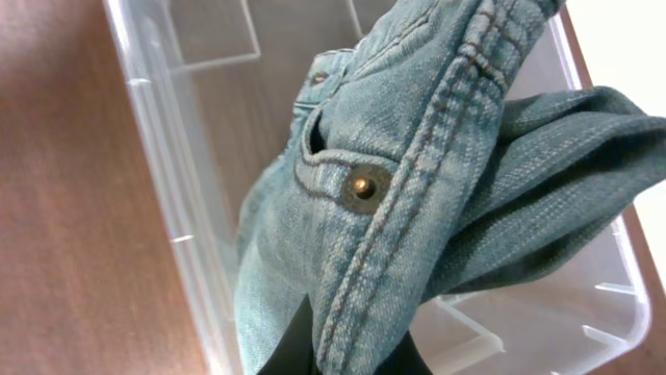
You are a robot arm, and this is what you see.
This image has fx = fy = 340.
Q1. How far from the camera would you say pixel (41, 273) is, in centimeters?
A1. ~25.9 centimeters.

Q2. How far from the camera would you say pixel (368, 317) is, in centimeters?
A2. ~6.7 centimeters.

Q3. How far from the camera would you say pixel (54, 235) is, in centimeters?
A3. ~26.3 centimeters.

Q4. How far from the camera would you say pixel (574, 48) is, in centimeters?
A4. ~42.0 centimeters.

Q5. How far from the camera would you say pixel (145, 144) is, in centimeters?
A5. ~28.7 centimeters.

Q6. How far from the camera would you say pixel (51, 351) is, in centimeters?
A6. ~25.5 centimeters.

